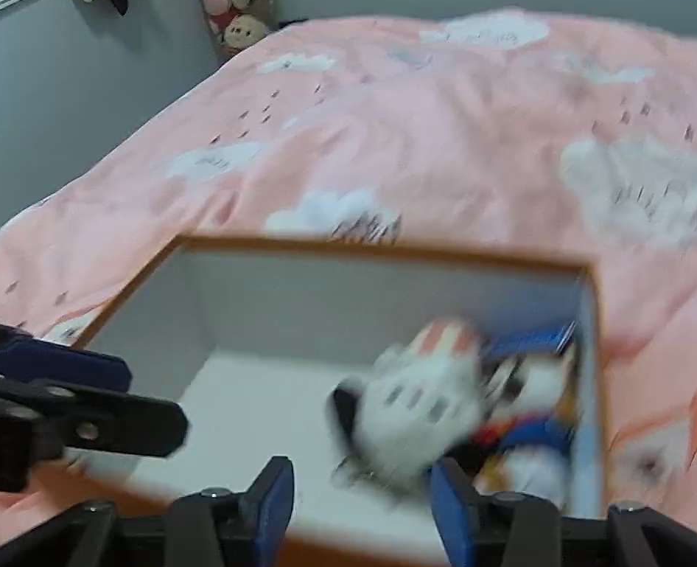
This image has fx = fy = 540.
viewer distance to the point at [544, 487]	27cm
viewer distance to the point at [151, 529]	8cm
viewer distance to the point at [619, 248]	42cm
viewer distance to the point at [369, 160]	52cm
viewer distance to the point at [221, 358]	46cm
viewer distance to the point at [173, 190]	66cm
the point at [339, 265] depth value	39cm
